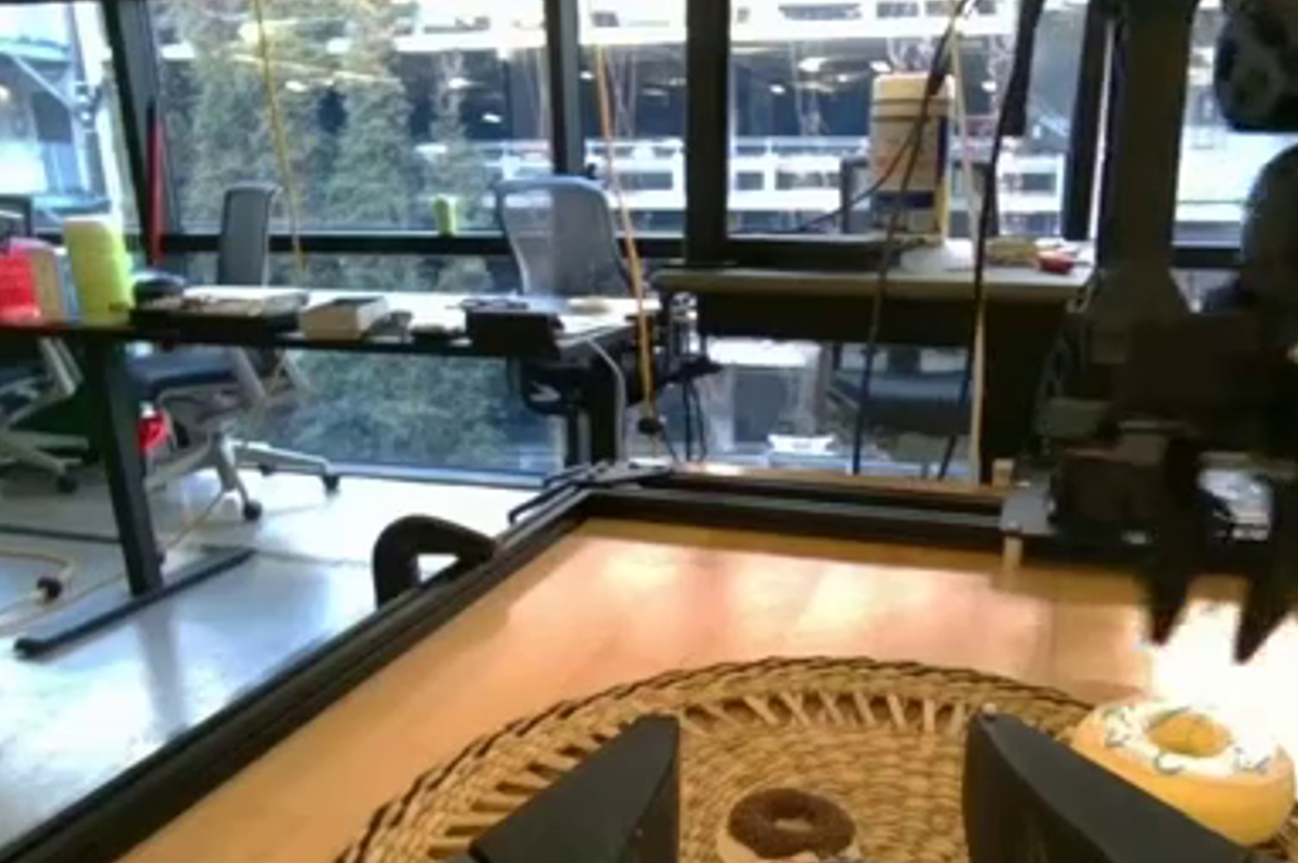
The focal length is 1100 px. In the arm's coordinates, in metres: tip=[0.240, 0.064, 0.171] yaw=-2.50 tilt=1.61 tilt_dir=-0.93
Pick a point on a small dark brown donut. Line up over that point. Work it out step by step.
Small dark brown donut: pixel (786, 823)
Where the gripper would land: below the picture
Error right in the picture ≈ 0.014 m
Error up in the picture ≈ 0.286 m
Picture right, in the arm's axes = (cos(yaw), sin(yaw)) = (cos(-2.50), sin(-2.50)) = (-0.801, -0.598)
Picture up, in the arm's axes = (-sin(yaw), cos(yaw)) = (0.598, -0.801)
Move = error right · picture right + error up · picture up = 0.014 · (-0.801, -0.598) + 0.286 · (0.598, -0.801) = (0.160, -0.237) m
Goal = tip + move = (0.240, 0.064) + (0.160, -0.237) = (0.400, -0.173) m
Length of the move = √(0.160² + (-0.237)²) = 0.286 m
Already lined up (within 0.02 m)? 0.286 ≥ 0.02, so no
